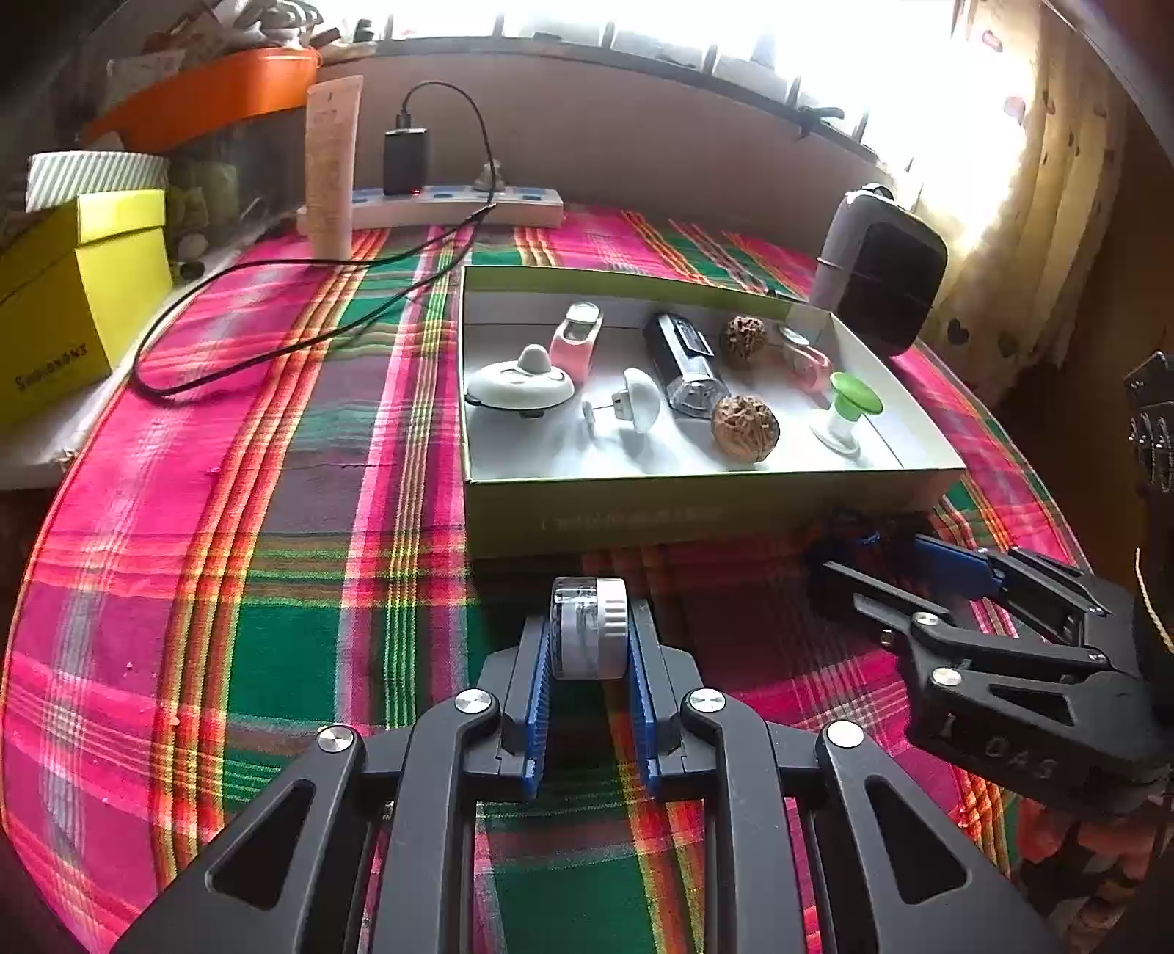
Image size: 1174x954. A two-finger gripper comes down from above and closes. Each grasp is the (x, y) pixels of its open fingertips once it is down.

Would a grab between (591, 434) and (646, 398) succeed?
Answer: Yes

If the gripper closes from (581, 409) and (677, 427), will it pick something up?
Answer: Yes

